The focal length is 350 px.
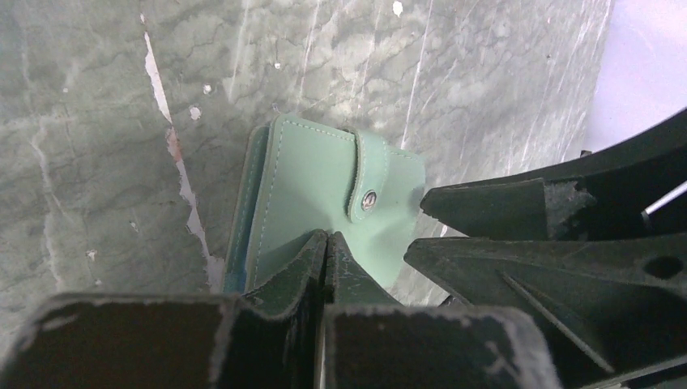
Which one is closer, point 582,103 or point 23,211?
point 23,211

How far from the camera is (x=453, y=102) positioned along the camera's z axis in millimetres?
227

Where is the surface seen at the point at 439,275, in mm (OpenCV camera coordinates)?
(39, 32, 142)

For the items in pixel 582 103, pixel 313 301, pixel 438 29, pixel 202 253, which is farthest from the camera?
pixel 582 103

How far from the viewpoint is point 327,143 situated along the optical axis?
14.0 centimetres

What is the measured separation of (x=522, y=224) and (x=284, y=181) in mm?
113

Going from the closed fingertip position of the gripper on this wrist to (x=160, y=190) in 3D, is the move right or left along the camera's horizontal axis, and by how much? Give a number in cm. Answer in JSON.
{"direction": "left", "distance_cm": 5.2}

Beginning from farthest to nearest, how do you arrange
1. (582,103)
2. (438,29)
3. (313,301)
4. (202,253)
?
(582,103) > (438,29) > (202,253) > (313,301)

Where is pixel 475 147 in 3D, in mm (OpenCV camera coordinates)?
(103, -38, 269)

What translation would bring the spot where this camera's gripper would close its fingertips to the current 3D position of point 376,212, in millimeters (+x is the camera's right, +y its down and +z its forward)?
(23, -10, 25)

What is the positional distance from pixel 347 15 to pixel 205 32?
0.064 meters

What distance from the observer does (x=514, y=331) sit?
3.2cm

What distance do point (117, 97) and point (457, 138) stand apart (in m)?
0.205

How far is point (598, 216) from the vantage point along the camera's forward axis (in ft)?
0.491

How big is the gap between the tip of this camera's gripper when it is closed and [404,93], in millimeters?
92

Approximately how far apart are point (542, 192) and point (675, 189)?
0.045m

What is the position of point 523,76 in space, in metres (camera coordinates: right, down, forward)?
(0.157, -0.104, 0.301)

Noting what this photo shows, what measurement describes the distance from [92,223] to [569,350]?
0.173 meters

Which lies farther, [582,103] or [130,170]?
[582,103]

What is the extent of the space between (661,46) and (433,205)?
0.562 metres

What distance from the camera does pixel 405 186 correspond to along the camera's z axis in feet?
0.614

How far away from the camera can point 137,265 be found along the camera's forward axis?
112mm

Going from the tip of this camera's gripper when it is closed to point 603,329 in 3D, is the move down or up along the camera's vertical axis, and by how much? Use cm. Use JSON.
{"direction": "down", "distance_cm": 3.0}

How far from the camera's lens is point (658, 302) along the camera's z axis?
4.41 inches

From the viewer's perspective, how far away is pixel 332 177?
146mm

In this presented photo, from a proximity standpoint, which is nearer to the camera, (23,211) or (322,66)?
(23,211)

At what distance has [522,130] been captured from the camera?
333 mm
